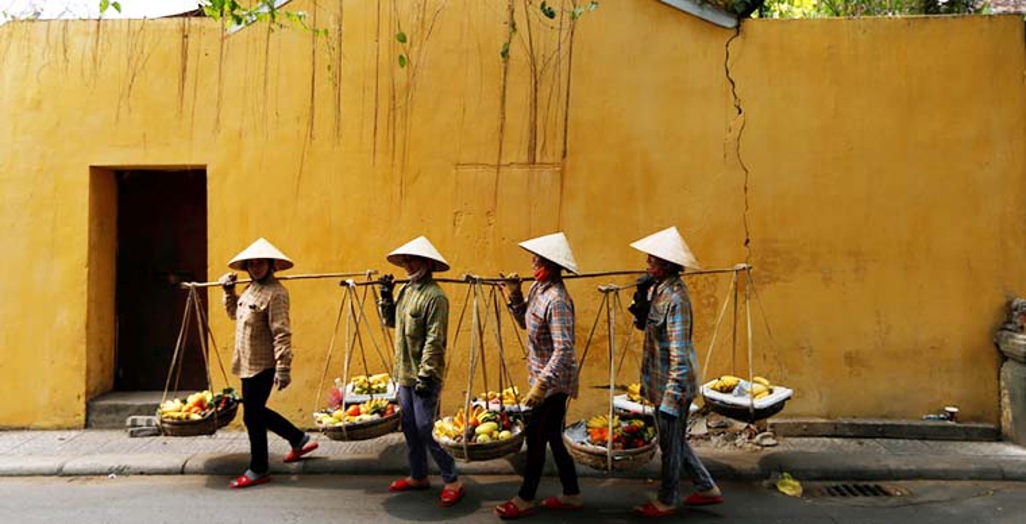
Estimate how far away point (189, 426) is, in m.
4.652
